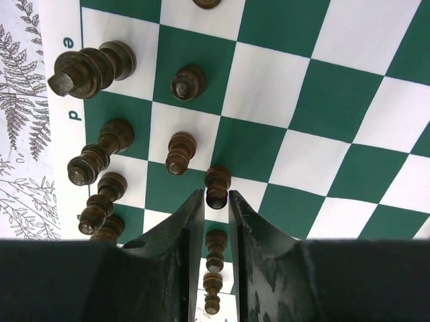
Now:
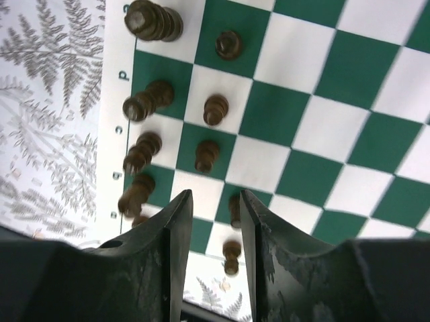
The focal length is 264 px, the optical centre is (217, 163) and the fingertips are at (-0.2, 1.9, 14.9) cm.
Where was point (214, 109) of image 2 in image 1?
[177, 155]
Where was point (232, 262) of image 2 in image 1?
[213, 300]
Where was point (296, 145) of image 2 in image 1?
[274, 180]
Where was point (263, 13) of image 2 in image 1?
[227, 43]
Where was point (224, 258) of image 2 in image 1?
[206, 293]
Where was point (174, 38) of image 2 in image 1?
[126, 76]
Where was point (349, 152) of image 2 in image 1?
[331, 185]
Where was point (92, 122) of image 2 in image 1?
[46, 164]
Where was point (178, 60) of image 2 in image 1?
[134, 97]
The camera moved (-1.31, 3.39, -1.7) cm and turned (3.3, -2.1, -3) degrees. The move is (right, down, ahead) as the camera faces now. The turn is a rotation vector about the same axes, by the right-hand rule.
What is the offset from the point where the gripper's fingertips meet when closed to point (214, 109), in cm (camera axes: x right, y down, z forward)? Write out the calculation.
In image 1: (177, 155)
Lens distortion: small
With the camera's turn undone = (177, 155) rotated by (-3.3, 2.1, 3) degrees = (187, 168)
Shift in y = 168 − 109 = 59 px
Pixels from centre = 168 − 163 = 5 px
Depth = (focal length × move down − pixels from centre × move ahead) / shift = (264 × 3.39 − 5 × (-1.7)) / 59 = (894.96 − (-8.5)) / 59 = 903.46 / 59 = 15.3 cm
Right of the camera = (x − centre x) × depth / focal length = (214 − 217) × 15.3 / 264 = -0.2 cm
Down from the camera = (y − centre y) × depth / focal length = (109 − 163) × 15.3 / 264 = -3.1 cm
From the fingertips = (right, down, depth) − fingertips = (-0.2, -3.1, 15.3) − (-0.2, 1.9, 14.9) = (0.0, -5.0, 0.4) cm
Between the fingers? no
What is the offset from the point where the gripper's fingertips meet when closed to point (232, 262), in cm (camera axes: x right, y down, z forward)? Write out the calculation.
In image 1: (213, 300)
Lens distortion: small
With the camera's turn undone = (213, 300) rotated by (-3.3, 2.1, 3) degrees = (215, 320)
Shift in y = 320 − 262 = 58 px
Pixels from centre = 320 − 163 = 157 px
Depth = (focal length × move down − pixels from centre × move ahead) / shift = (264 × 3.39 − 157 × (-1.7)) / 58 = (894.96 − (-266.9)) / 58 = 1161.86 / 58 = 20.0 cm
Right of the camera = (x − centre x) × depth / focal length = (232 − 217) × 20.0 / 264 = 1.1 cm
Down from the camera = (y − centre y) × depth / focal length = (262 − 163) × 20.0 / 264 = 7.5 cm
From the fingertips = (right, down, depth) − fingertips = (1.1, 7.5, 20.0) − (-0.2, 1.9, 14.9) = (1.3, 5.6, 5.1) cm
Between the fingers? no
